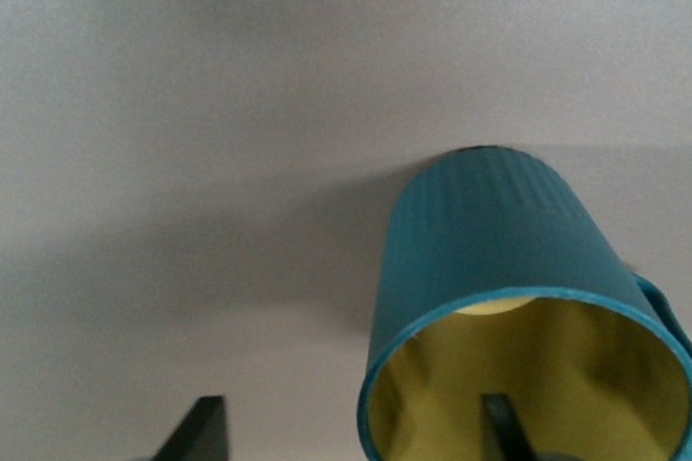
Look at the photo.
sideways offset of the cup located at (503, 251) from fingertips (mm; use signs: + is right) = 38
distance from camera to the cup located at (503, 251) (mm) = 137
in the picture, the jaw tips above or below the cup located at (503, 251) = below
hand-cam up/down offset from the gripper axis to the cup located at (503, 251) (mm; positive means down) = -52
